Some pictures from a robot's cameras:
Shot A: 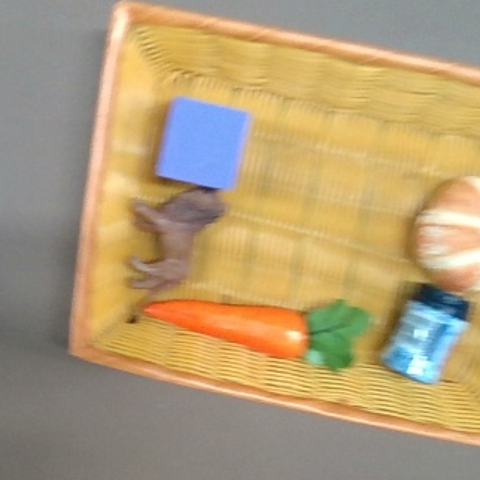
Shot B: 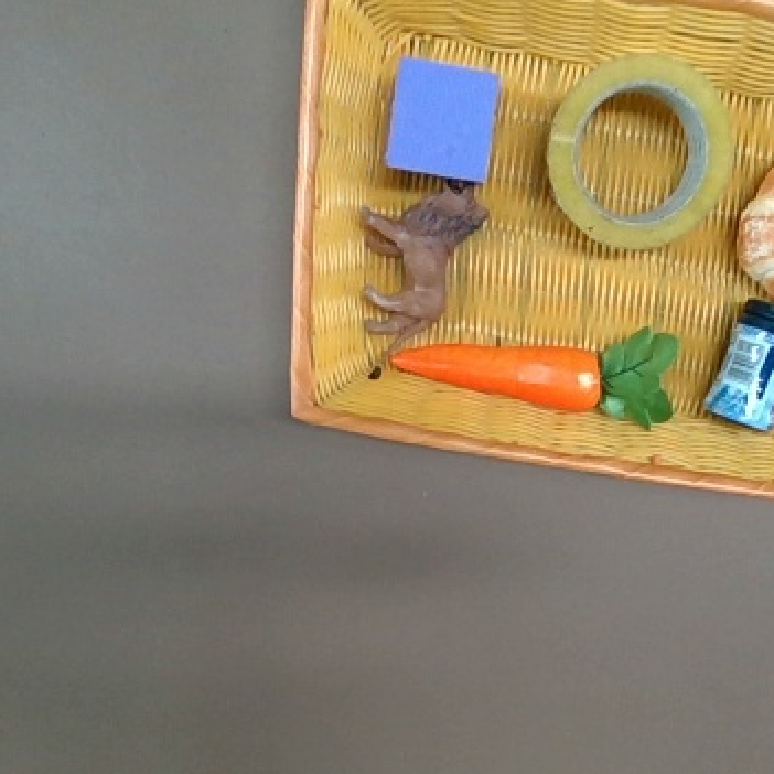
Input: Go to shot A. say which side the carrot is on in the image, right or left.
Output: Right
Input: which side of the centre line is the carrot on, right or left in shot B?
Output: Right
